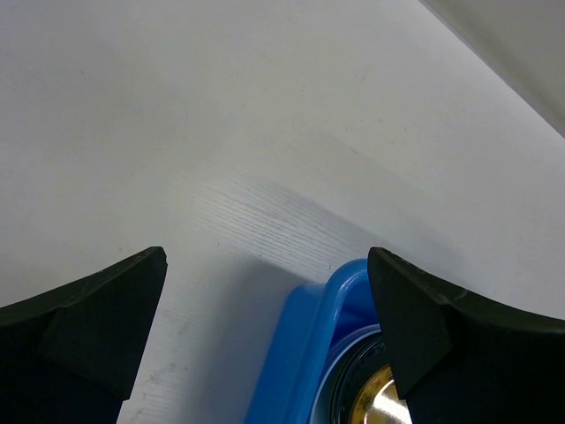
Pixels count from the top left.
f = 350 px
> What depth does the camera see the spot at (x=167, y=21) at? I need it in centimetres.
About 34.4 centimetres.
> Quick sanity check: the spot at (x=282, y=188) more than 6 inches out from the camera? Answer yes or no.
Yes.
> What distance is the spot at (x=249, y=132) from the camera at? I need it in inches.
About 14.7 inches.
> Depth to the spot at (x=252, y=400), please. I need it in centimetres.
About 34.9 centimetres.
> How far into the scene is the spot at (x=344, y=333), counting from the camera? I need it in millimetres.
About 400 millimetres.
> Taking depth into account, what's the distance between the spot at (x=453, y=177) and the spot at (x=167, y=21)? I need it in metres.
About 0.428 metres.
